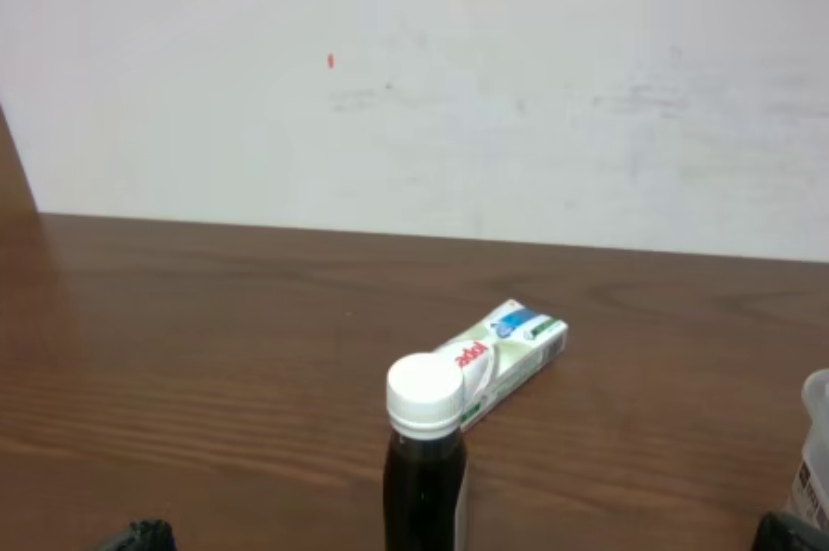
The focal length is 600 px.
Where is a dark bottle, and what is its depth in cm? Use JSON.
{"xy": [428, 450], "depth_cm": 23.4}
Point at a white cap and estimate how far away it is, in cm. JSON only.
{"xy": [428, 396], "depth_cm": 22.6}
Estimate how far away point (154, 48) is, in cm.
56.4
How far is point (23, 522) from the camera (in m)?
0.30
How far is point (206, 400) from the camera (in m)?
0.39
